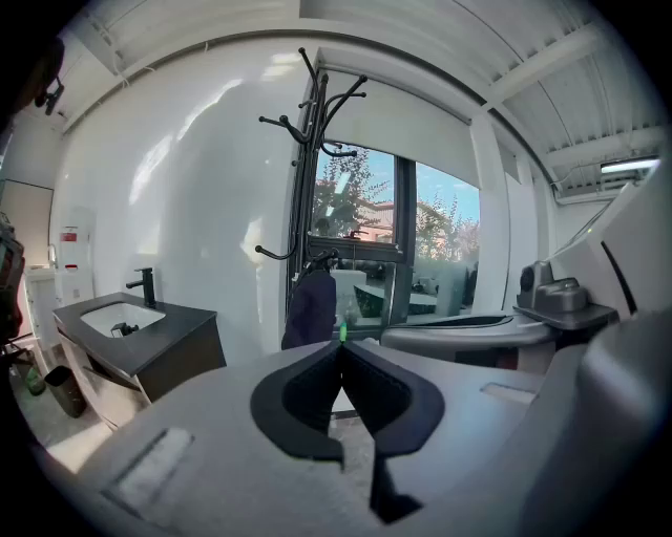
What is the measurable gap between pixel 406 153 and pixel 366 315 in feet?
3.909

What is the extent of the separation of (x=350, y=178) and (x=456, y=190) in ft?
3.007

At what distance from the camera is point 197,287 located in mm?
584

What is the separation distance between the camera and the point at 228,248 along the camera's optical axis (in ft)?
1.961

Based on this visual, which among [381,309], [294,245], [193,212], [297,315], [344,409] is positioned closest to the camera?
[297,315]

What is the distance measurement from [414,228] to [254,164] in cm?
99.4

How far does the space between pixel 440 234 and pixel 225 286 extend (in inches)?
56.24

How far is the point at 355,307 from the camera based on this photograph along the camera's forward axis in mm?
1143

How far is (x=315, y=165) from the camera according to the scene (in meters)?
0.401

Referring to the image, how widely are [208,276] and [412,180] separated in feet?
4.337

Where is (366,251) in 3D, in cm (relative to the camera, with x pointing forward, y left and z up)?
(98.0, -18.7, 9.6)

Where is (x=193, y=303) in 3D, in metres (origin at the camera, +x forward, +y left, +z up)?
(0.584, 0.673, -0.175)

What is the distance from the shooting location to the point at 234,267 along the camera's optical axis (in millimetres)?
610

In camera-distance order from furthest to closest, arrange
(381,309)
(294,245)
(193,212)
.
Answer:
(381,309) > (193,212) > (294,245)

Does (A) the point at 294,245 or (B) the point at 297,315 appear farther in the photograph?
(A) the point at 294,245

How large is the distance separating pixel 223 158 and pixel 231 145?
0.079m

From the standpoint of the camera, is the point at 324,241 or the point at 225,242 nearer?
the point at 225,242

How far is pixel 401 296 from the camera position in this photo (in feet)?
3.520

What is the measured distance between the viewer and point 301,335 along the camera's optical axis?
0.329 m

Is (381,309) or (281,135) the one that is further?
(381,309)

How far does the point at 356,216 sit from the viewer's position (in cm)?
99.9

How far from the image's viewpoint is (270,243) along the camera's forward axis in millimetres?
629

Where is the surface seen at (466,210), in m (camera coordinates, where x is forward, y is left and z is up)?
(1.115, -1.129, 0.492)
